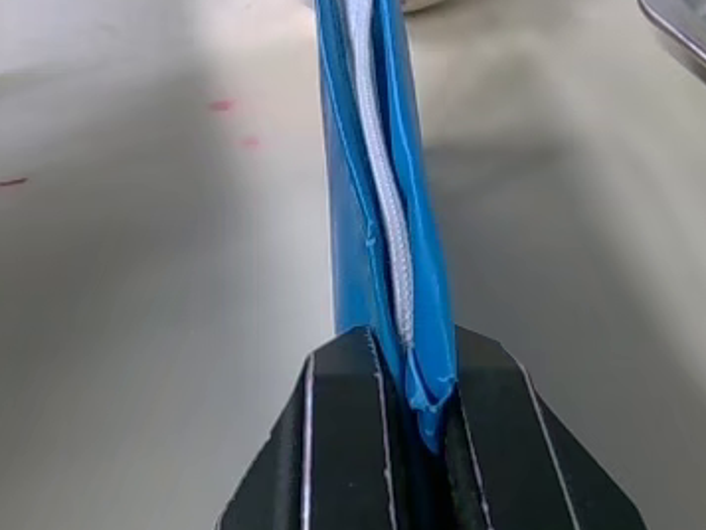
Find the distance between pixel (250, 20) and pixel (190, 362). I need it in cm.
About 19.5 centimetres
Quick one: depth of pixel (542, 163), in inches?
About 8.8 inches
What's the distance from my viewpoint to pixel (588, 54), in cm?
About 26.5 centimetres
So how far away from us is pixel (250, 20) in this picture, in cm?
About 33.6 centimetres
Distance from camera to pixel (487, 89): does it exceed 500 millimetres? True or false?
False
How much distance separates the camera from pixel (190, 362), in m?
About 0.189 metres
